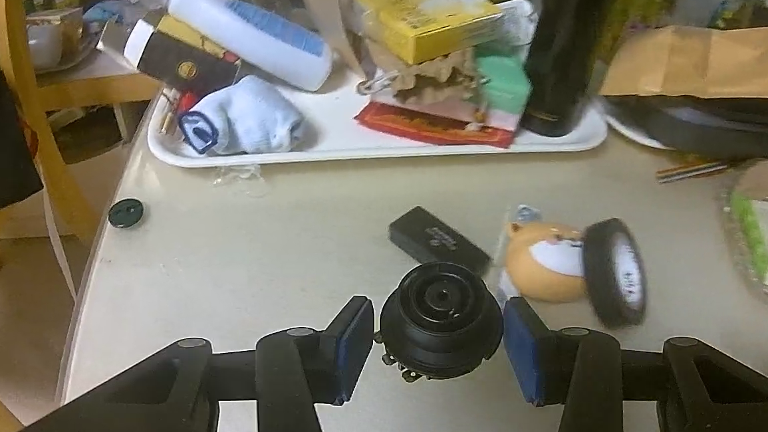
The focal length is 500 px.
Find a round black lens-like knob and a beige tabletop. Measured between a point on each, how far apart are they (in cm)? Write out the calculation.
Round black lens-like knob: at (442, 327), depth ~ 14.0 cm
Beige tabletop: at (284, 246), depth ~ 32.9 cm
Difference across the image ~ 10.8 cm
Depth difference = 32.9 - 14.0 = 18.9 cm
Total distance = sqrt(difference across the image**2 + depth difference**2) = sqrt(10.8**2 + 18.9**2) = 21.8 cm
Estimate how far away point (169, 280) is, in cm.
29.1
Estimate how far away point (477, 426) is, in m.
0.25
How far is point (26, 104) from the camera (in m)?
0.45
